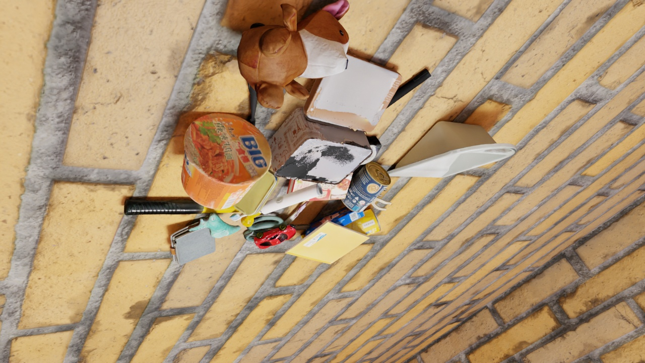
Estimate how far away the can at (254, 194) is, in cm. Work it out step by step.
Edges: (275, 177), (242, 214)
True span ~ 10.1 cm
Span in the image = sqrt((275 - 242)**2 + (214 - 177)**2) = 50 px
Focal length ~ 460 px
Distance from the camera = focal length * true span / span in the image = 460 * 10.1 / 50 = 92.9 cm
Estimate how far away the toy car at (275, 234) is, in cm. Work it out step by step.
Edges: (254, 243), (295, 228)
True span ~ 10.8 cm
Span in the image = sqrt((295 - 254)**2 + (243 - 228)**2) = 44 px
Distance from the camera = focal length * true span / span in the image = 460 * 10.8 / 44 = 112.9 cm
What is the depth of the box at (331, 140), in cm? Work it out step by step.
Edges: (386, 68), (293, 178)
True span ~ 27.6 cm
Span in the image = sqrt((386 - 293)**2 + (178 - 68)**2) = 144 px
Distance from the camera = focal length * true span / span in the image = 460 * 27.6 / 144 = 88.2 cm
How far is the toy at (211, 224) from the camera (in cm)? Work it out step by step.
Edges: (189, 230), (240, 227)
True span ~ 11.0 cm
Span in the image = sqrt((240 - 189)**2 + (230 - 227)**2) = 51 px
Distance from the camera = focal length * true span / span in the image = 460 * 11.0 / 51 = 99.2 cm
